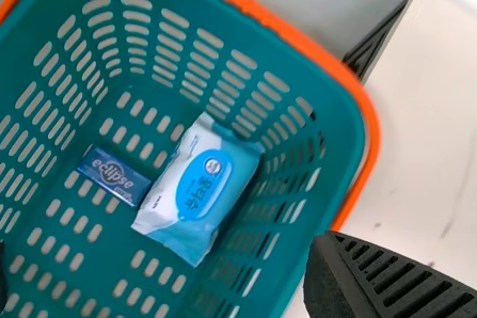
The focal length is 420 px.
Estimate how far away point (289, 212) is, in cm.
34.0
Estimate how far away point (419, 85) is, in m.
0.367
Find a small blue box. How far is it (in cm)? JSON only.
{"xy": [100, 165], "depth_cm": 45.2}
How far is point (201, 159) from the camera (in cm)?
43.4
